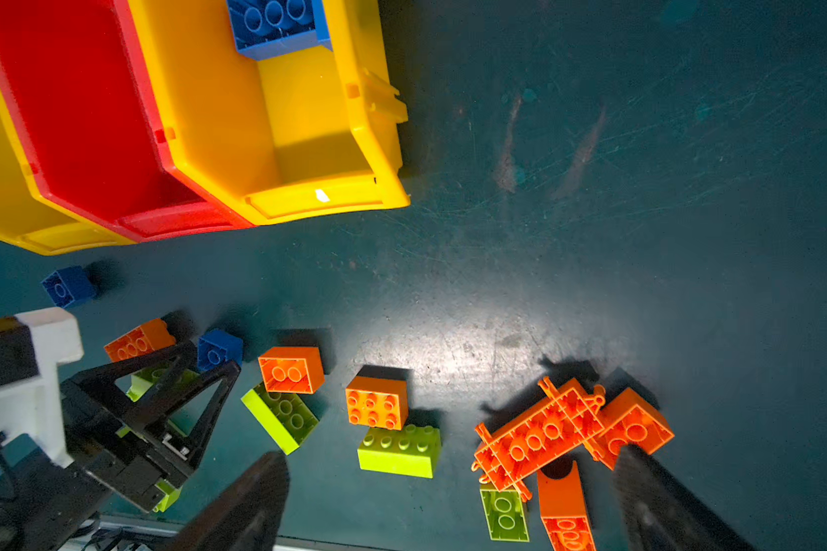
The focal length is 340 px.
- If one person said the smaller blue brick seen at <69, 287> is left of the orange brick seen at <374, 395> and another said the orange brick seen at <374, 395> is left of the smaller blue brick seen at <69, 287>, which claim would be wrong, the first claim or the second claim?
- the second claim
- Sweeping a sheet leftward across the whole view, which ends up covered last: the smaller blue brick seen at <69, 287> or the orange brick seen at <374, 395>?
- the smaller blue brick
